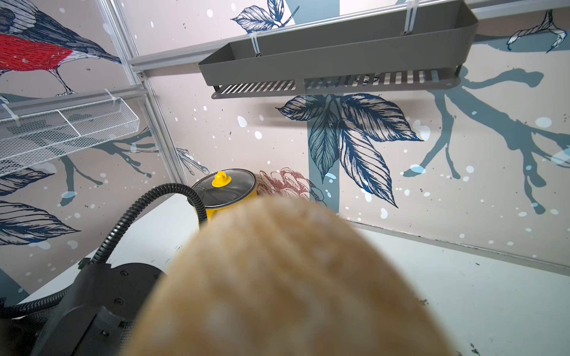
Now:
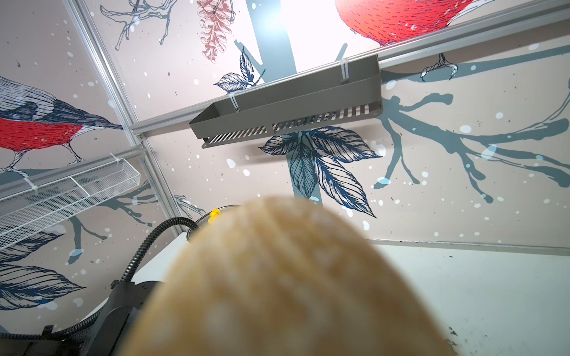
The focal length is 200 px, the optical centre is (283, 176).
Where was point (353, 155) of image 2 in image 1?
[388, 133]
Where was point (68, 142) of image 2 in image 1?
[55, 69]
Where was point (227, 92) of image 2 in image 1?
[247, 31]
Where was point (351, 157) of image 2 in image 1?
[385, 136]
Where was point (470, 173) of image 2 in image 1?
[527, 177]
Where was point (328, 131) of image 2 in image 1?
[364, 99]
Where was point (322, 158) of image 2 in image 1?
[350, 132]
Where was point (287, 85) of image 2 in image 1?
[325, 29]
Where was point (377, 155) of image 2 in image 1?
[417, 138]
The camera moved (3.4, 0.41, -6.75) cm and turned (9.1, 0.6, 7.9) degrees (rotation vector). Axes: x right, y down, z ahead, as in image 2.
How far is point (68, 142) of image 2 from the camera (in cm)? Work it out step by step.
Same point in image 1: (55, 69)
Lens distortion: small, but non-square pixels can throw off triangulation
Depth by eye ~ 58.7 cm
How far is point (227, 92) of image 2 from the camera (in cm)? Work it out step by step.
Same point in image 1: (247, 31)
Lens distortion: small, but non-square pixels can throw off triangulation
Depth by eye ~ 57.6 cm
